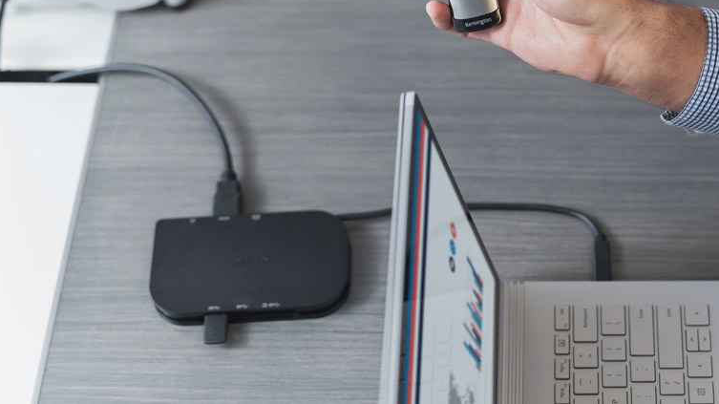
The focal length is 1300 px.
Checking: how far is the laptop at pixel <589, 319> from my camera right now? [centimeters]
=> Roughly 82.9 cm
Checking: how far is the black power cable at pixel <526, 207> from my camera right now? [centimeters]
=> Roughly 87.6 cm
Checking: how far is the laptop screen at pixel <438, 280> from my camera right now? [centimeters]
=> Roughly 68.8 cm
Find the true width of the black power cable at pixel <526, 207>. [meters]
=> Roughly 0.005 m
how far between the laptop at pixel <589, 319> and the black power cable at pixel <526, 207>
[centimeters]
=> Roughly 9.2 cm
